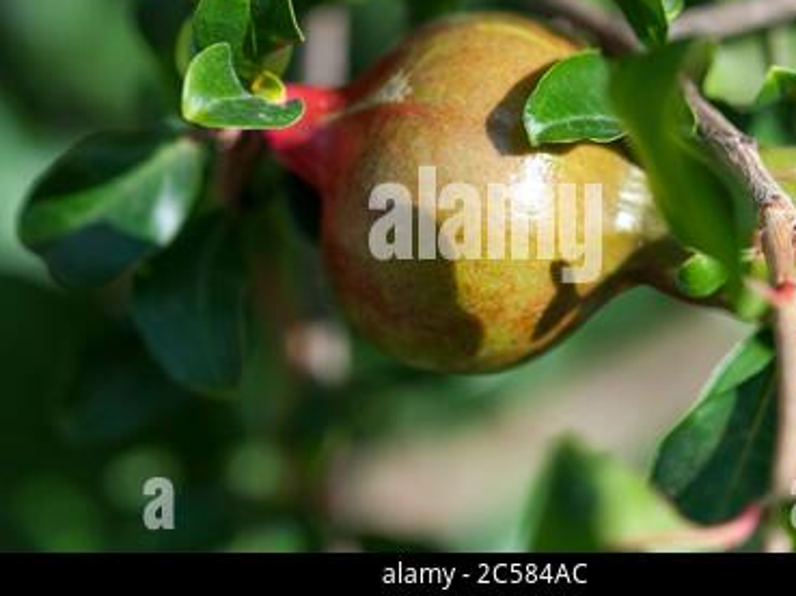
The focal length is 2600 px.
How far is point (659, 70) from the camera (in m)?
0.278
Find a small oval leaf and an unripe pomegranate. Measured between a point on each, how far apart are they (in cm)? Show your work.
Small oval leaf: at (111, 204), depth: about 35.6 cm
Unripe pomegranate: at (471, 152), depth: about 31.3 cm
Offset in the image plane: about 5.0 cm
Depth offset = 35.6 - 31.3 = 4.3 cm
Total distance = sqrt(offset in the image plane^2 + depth offset^2) = sqrt(5.0^2 + 4.3^2) = 6.6 cm
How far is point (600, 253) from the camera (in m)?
0.320
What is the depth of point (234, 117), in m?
0.318
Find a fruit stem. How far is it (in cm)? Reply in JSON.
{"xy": [307, 132], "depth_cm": 33.4}
